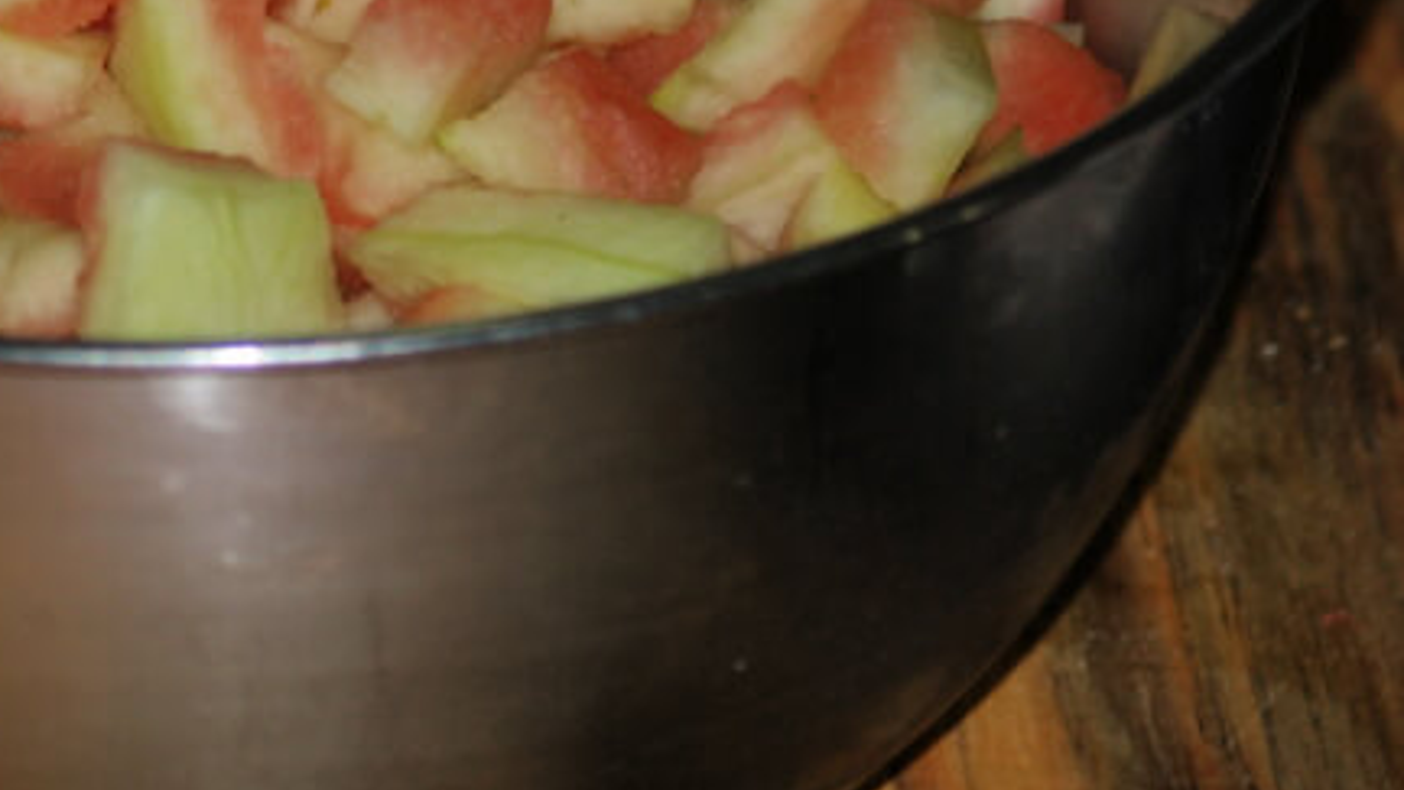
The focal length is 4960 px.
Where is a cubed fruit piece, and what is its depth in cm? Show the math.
Pixel: (534, 248)
Endpoints: (352, 251), (729, 245)
Size in the image = sqrt((729 - 352)**2 + (251 - 245)**2) = 377 px
Real size ~ 3.9 cm
Distance from the camera = focal length * real size / size in the image = 4960 * 3.9 / 377 = 51.3 cm
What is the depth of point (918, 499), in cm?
49.1
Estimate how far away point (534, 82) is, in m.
0.56
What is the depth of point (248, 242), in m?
0.50
